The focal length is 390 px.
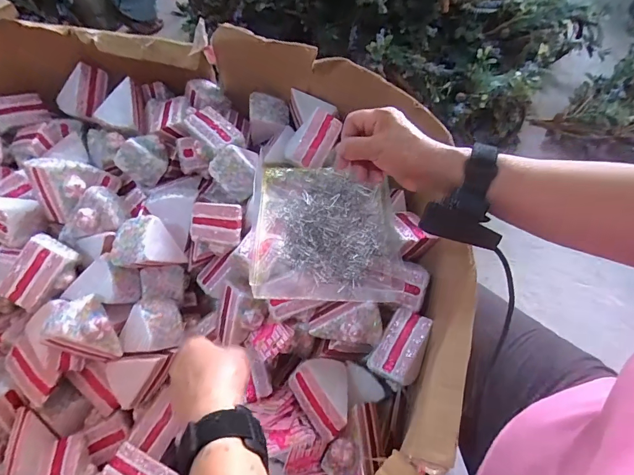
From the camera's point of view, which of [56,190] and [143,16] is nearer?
[56,190]

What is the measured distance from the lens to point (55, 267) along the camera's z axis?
50.6cm

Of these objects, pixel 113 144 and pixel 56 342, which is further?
pixel 113 144

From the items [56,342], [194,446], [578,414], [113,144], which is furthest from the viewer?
[113,144]

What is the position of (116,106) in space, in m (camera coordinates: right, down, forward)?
(-0.318, -0.208, 0.632)

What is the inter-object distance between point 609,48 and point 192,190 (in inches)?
98.20

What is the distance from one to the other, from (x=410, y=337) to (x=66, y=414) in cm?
45.6

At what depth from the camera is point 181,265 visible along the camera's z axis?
21.65 inches

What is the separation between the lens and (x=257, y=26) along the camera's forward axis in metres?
1.705

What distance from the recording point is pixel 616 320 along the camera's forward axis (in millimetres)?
1064

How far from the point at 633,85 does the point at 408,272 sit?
76.72 inches

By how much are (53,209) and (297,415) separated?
43.9cm

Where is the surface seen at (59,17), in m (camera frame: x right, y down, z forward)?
(-0.969, -0.829, 1.509)

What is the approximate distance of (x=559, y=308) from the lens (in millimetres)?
1108

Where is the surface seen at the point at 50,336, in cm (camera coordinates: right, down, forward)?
(-30.7, 11.4, 46.1)

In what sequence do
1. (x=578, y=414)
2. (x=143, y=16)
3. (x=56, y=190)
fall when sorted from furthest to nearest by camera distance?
(x=143, y=16) > (x=56, y=190) > (x=578, y=414)

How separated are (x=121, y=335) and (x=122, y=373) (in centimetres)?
4.9

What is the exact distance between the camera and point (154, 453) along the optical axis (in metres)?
0.490

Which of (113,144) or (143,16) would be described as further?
(143,16)

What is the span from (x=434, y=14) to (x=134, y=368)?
160.9cm

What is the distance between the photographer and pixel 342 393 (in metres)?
0.477

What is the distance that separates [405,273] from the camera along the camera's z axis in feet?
1.597

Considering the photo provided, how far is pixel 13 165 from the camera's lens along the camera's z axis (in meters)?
0.643
